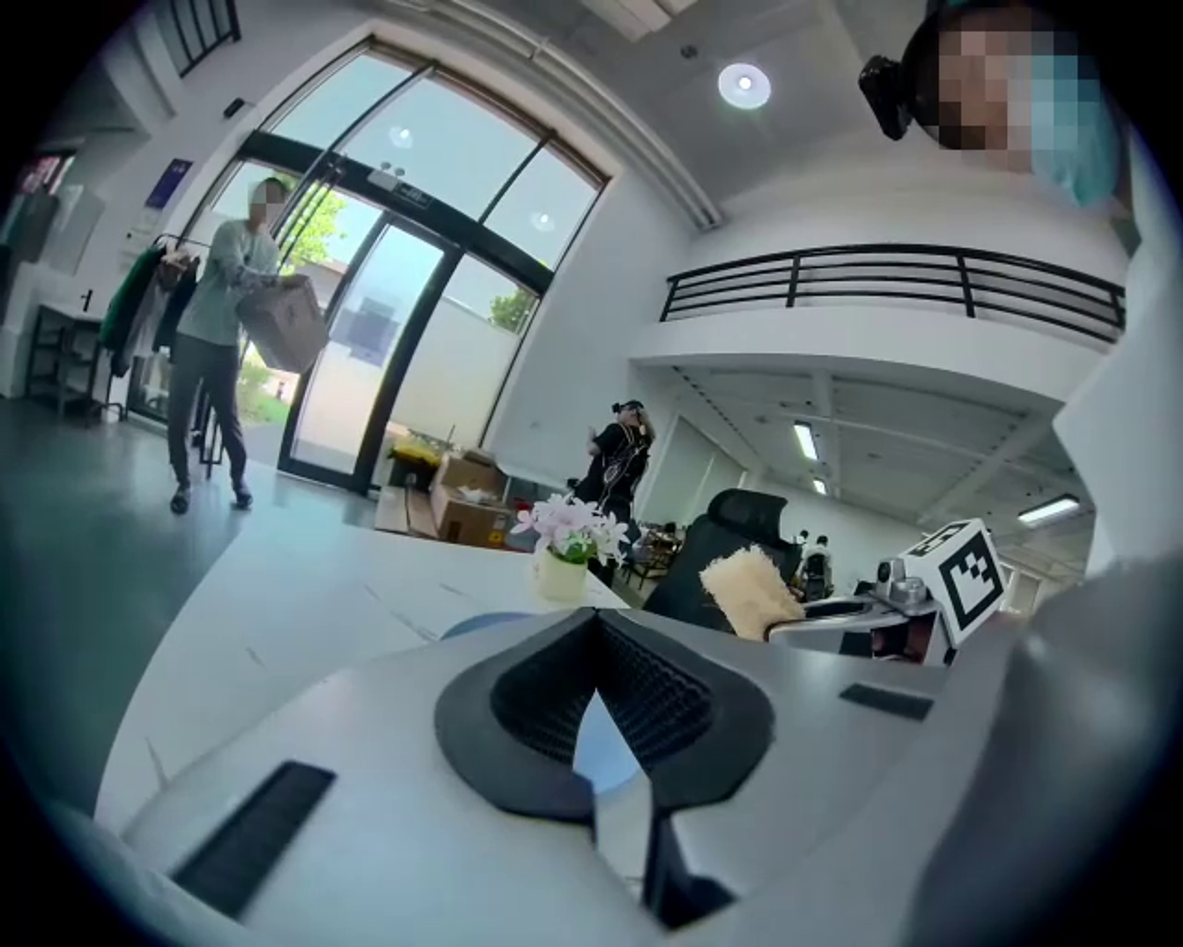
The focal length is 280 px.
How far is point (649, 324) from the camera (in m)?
3.063
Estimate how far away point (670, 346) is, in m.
2.734
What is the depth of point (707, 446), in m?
4.621
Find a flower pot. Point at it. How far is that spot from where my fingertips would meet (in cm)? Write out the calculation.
Where the fingertips would meet: at (611, 599), depth ~ 11.0 cm
Flower pot: at (561, 579), depth ~ 51.0 cm
Forward = object depth - fingertip depth = 51.0 - 11.0 = 40.0 cm
Right of the fingertips ~ -6.8 cm
Down from the fingertips ~ 15.3 cm
Straight-line distance = sqrt(forward**2 + right**2 + down**2) = sqrt(40.0**2 + (-6.8)**2 + 15.3**2) = 43.4 cm
